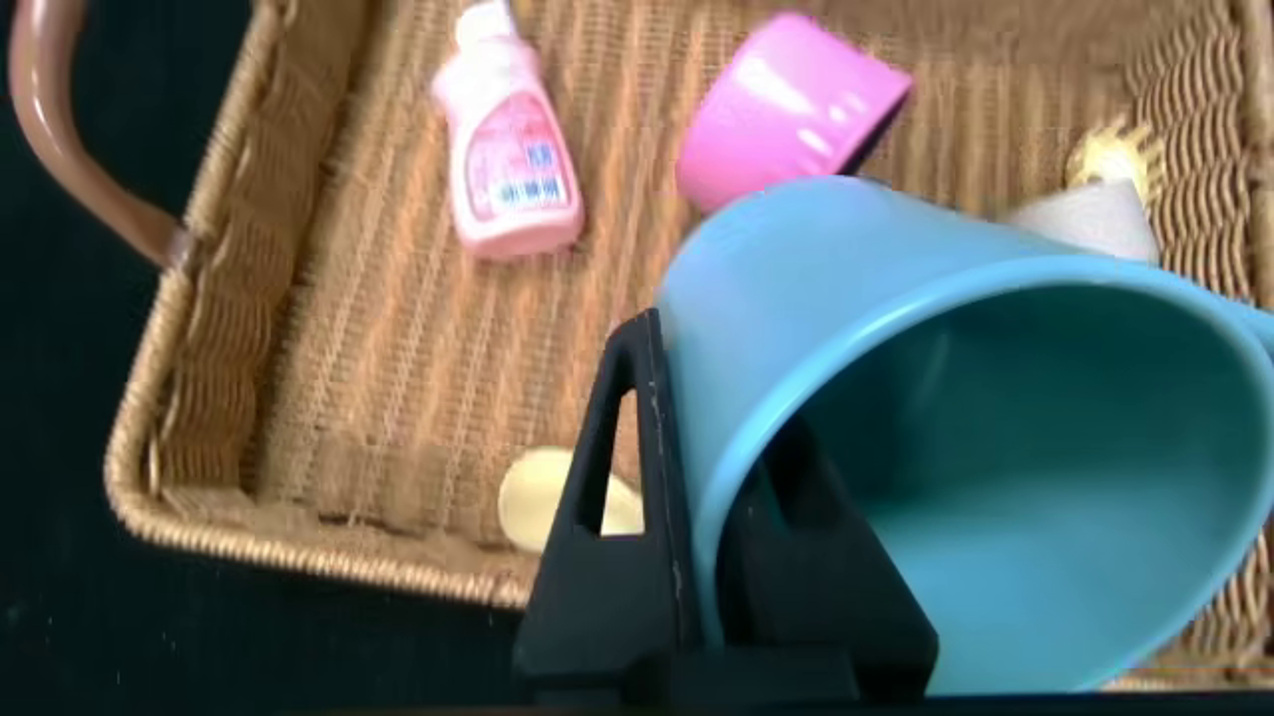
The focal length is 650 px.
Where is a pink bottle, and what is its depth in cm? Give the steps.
Location: (506, 138)
Edges: (449, 139), (557, 118)
Size in pixels = sqrt((557 - 449)^2 + (139 - 118)^2) = 110 px
Physical size: about 4.7 cm
Distance from the camera = focal length * physical size / size in pixels = 650 * 4.7 / 110 = 27.8 cm
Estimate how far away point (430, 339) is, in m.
0.282
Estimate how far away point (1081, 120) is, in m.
0.320
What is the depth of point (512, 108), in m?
0.272
